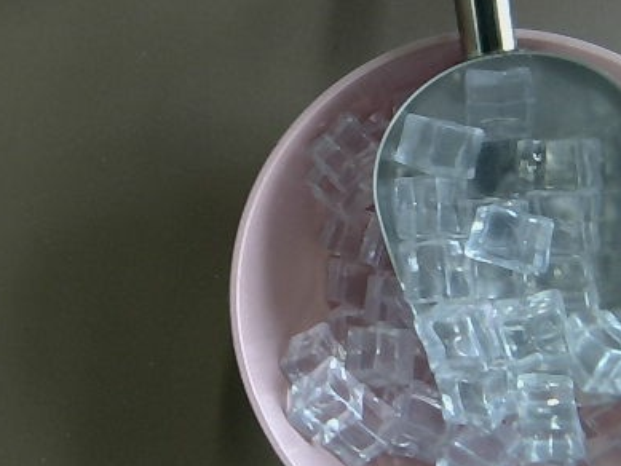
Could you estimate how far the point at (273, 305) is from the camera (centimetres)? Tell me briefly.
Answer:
About 31.8 cm.
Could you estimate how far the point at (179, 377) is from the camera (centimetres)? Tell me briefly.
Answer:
About 36.7 cm.
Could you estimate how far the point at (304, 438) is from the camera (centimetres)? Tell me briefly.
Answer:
About 29.9 cm.
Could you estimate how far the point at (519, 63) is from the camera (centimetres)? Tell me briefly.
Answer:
About 27.2 cm.
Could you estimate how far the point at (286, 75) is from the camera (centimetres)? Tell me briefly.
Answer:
About 37.4 cm.
